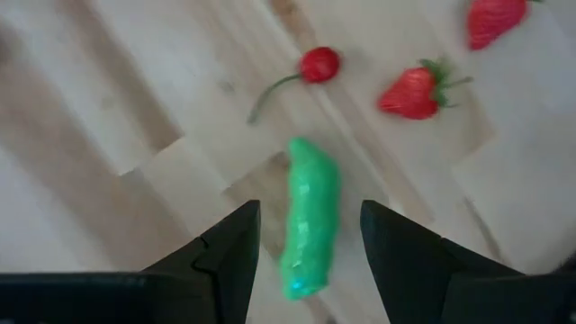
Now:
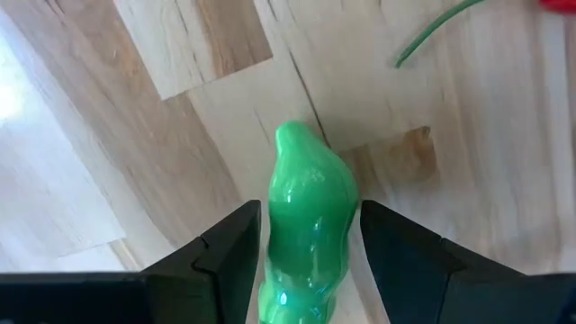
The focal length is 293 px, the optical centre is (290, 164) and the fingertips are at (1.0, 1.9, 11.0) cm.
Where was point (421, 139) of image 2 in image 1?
[280, 159]
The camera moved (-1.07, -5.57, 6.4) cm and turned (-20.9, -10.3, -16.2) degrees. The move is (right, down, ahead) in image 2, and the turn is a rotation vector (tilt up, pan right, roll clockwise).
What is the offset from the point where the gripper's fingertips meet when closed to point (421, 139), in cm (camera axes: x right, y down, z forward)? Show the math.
In image 1: (280, 159)
Lens distortion: small
Without the rotation = (280, 159) rotated by (20.9, 10.3, 16.2) degrees = (352, 52)
Disparity in y = 52 - 139 = -87 px
Pixels from centre = 52 - 164 = -112 px
Depth = (focal length · move down - pixels from centre · move ahead) / disparity = (293 · (-5.57) - (-112) · 6.4) / (-87) = (-1632.01 - (-716.8)) / (-87) = -915.21 / (-87) = 10.5 cm
Right of the camera = (x - centre x) · depth / focal length = (421 - 290) · 10.5 / 293 = 4.7 cm
Down from the camera = (y - centre y) · depth / focal length = (139 - 164) · 10.5 / 293 = -0.9 cm
From the fingertips = (right, down, depth) - fingertips = (4.7, -0.9, 10.5) - (1.0, 1.9, 11.0) = (3.7, -2.8, -0.5) cm
Would the fingertips close on that exact spot? no
